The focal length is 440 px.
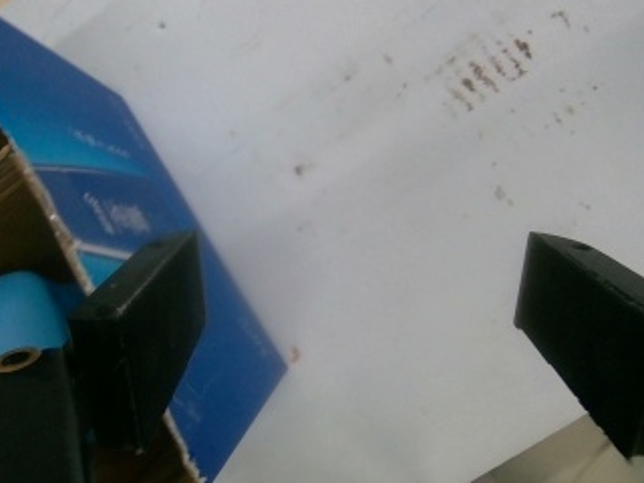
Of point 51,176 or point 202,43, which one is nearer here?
point 51,176

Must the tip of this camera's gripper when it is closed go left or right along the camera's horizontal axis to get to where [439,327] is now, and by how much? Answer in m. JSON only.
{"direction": "right", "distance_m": 0.076}

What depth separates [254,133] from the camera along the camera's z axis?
12.79 inches

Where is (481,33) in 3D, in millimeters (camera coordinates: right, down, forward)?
(114, -148, 310)

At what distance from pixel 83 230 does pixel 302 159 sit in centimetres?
17.6

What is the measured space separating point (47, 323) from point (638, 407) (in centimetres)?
19.2

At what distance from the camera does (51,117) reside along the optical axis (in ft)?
0.68

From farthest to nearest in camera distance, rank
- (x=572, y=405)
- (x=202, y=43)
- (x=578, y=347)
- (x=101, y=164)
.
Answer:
1. (x=202, y=43)
2. (x=572, y=405)
3. (x=101, y=164)
4. (x=578, y=347)

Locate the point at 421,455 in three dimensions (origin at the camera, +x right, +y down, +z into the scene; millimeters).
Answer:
(72, 155, 315)

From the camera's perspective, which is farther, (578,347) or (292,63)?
(292,63)

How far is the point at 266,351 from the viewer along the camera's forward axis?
30.5 centimetres

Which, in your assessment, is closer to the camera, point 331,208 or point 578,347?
point 578,347

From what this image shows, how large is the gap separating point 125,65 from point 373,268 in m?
0.24

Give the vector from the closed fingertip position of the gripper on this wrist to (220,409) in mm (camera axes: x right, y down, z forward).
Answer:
(-58, 73, 96)

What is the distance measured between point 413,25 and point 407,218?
13.9cm

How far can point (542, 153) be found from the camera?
307 mm

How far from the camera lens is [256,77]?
0.33 metres

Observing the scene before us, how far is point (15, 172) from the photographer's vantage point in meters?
0.18

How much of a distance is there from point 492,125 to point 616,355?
26.7 cm

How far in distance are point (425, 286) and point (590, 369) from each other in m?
0.24

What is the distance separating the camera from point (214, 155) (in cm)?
32.8

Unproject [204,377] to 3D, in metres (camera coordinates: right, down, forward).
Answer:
(-0.058, 0.067, 0.213)

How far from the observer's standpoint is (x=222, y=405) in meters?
0.21

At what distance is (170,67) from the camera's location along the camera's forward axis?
0.33 metres

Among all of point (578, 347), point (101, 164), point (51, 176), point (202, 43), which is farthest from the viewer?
point (202, 43)

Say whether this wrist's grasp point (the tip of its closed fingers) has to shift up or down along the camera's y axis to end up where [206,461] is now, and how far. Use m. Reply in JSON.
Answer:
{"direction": "down", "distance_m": 0.084}

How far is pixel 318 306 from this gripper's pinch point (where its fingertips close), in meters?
0.21
